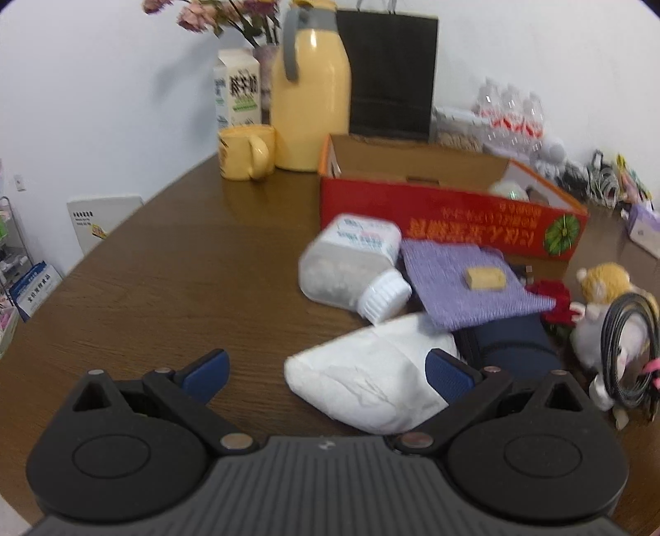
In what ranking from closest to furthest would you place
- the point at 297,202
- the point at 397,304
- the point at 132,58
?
the point at 397,304, the point at 297,202, the point at 132,58

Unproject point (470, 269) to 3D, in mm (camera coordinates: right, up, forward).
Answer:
(119, 6, 239)

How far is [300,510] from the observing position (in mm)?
41

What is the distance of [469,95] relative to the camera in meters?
0.601

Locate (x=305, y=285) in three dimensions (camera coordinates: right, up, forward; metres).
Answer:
(-0.017, -0.007, 0.233)

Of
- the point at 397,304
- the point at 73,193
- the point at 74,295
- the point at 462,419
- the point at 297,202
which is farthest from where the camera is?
the point at 73,193

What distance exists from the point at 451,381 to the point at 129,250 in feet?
1.115

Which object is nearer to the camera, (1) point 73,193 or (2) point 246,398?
(2) point 246,398

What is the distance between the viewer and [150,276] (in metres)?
0.261

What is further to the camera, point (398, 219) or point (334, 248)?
point (398, 219)

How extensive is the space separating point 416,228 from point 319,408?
20.4 cm

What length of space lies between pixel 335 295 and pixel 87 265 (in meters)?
0.285

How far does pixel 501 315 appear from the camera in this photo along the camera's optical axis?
18.2cm

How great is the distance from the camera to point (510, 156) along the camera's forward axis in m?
0.553

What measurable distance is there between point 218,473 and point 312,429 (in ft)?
0.388

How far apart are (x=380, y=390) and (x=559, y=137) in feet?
2.868

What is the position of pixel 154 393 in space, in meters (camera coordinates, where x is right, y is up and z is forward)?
(-0.051, -0.035, 0.075)

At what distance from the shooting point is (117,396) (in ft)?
0.224

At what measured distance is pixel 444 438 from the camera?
0.060 metres

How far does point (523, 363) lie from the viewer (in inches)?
5.88

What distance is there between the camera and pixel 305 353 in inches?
7.43

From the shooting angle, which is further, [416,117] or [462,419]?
[416,117]

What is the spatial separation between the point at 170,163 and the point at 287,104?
0.519m
